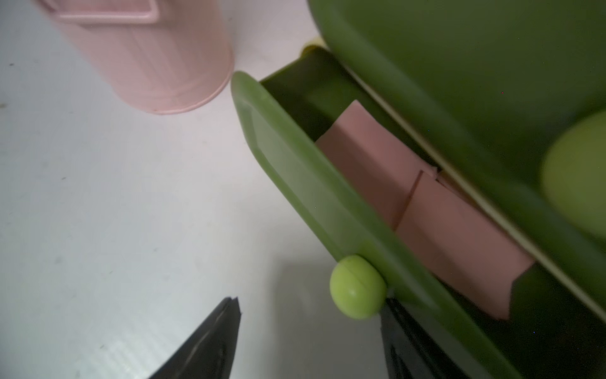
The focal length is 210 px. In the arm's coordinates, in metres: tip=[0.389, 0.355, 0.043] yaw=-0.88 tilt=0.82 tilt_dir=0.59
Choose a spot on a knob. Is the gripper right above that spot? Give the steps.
Knob: pixel (357, 287)
Where the gripper would land: (300, 301)
Offset right in the image ≈ 0.016 m
Offset up in the image ≈ 0.010 m
Image right, in the arm's axes = (cos(yaw), sin(yaw)) = (cos(-0.88), sin(-0.88)) = (0.637, -0.771)
Image up, in the arm's axes = (-sin(yaw), cos(yaw)) = (0.771, 0.637)
Move = offset right * image right + offset up * image up = 0.016 * (0.637, -0.771) + 0.010 * (0.771, 0.637) = (0.018, -0.006) m
New position = tip + move = (0.389, 0.355) + (0.018, -0.006) = (0.407, 0.349) m
Length of the move = sqrt(0.018^2 + (-0.006)^2) = 0.019 m
Lined up (within 0.02 m)? 0.019 < 0.02, so yes
